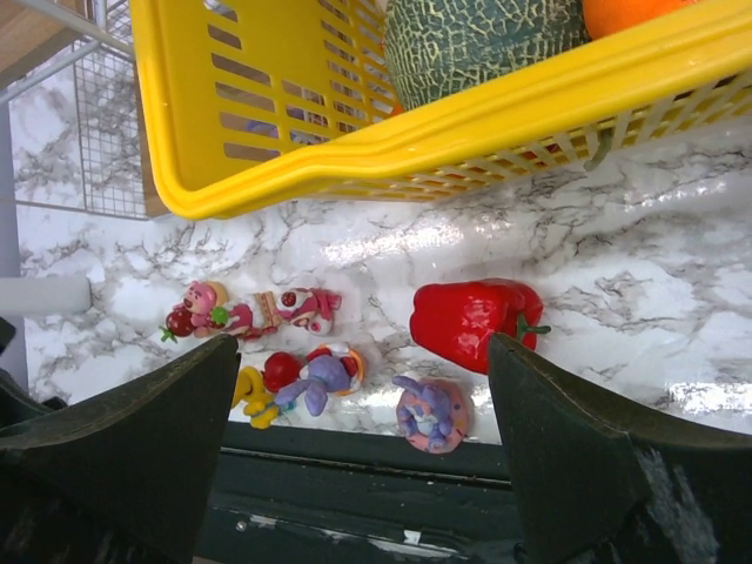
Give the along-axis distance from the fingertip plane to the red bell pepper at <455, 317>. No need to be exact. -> 4in
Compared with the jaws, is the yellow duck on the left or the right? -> left
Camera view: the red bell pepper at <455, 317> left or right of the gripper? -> right
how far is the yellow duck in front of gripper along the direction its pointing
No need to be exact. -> 4in
